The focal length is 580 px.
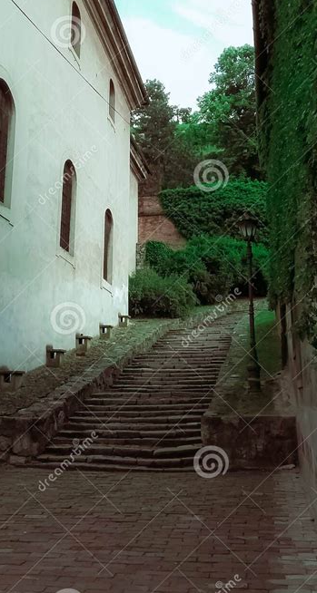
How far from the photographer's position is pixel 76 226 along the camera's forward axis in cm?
1510

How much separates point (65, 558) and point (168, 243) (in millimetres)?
25604

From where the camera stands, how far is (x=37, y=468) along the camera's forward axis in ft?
28.0

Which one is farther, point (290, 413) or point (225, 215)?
point (225, 215)

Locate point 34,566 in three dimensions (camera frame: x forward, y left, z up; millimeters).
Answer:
(4587, 960, -2075)

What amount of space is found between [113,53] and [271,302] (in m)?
12.1

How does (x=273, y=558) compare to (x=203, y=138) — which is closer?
(x=273, y=558)

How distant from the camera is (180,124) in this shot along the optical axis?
38.0 m

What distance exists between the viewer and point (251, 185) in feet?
102

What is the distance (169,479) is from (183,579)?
3.74 meters

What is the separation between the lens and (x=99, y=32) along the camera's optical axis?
58.2ft

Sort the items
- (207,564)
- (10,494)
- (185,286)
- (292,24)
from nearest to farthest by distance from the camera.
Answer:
(207,564)
(292,24)
(10,494)
(185,286)

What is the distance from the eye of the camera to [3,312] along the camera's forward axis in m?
10.6

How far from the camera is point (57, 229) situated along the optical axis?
13575mm

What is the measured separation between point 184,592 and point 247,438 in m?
4.57

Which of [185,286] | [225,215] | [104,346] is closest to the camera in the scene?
[104,346]

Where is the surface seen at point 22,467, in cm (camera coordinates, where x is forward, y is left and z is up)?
(854, 198, -248)

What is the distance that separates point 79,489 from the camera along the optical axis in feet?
24.2

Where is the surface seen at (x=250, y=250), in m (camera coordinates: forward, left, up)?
(11.80, -1.86, 0.94)

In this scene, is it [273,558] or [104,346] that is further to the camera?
[104,346]

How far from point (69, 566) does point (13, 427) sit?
14.3ft

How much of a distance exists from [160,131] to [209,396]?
28347 millimetres

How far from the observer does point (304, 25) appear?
508 cm
